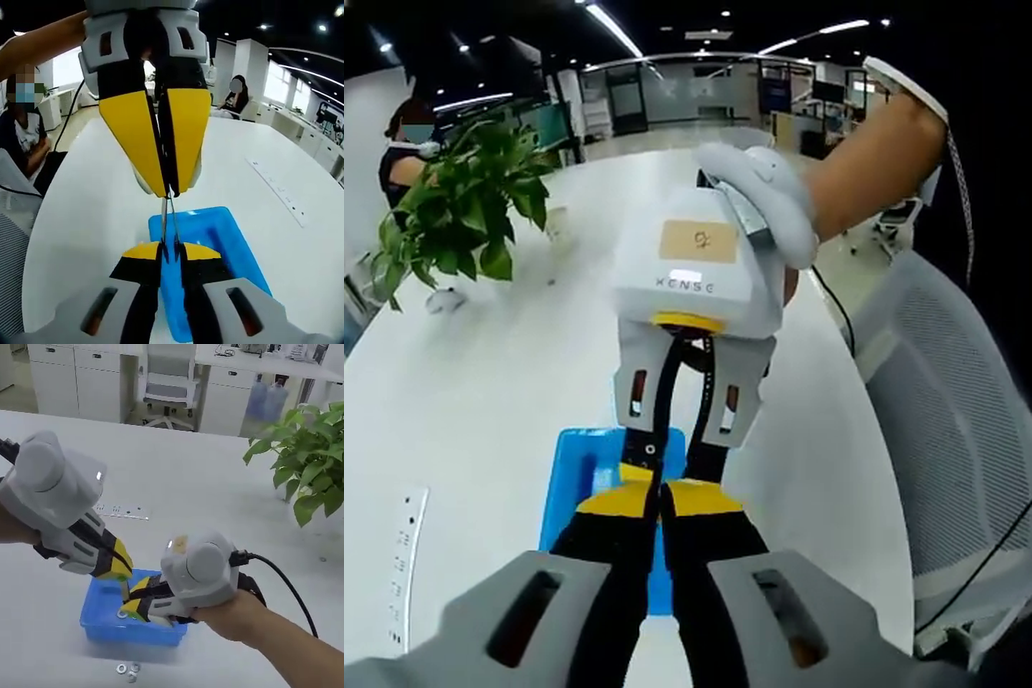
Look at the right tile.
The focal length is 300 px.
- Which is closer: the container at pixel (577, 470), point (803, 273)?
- the container at pixel (577, 470)
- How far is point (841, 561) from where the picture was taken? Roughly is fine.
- about 21 cm
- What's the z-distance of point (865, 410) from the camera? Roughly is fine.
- about 32 cm
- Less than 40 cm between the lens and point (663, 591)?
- yes
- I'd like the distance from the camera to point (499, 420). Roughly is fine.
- about 33 cm
